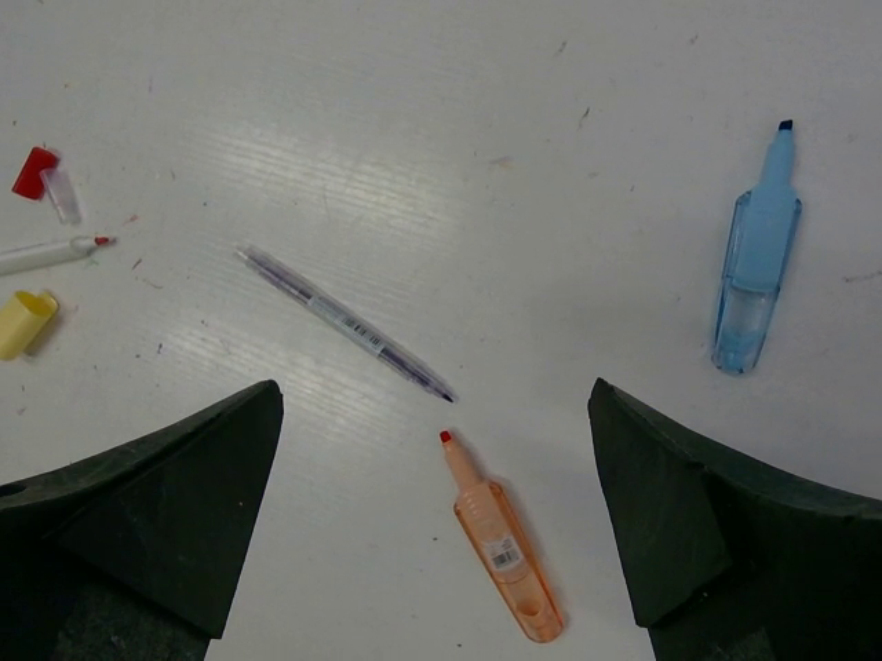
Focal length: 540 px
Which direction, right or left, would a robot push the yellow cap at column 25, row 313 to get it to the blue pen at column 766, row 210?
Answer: right
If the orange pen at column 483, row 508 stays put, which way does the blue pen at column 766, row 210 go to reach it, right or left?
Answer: left
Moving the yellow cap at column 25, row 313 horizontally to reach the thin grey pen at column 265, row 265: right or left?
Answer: right
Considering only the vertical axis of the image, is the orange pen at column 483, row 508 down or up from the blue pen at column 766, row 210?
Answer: down
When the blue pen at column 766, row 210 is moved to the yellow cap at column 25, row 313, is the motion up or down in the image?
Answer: down
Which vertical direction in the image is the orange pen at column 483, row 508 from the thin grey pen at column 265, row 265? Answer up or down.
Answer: down
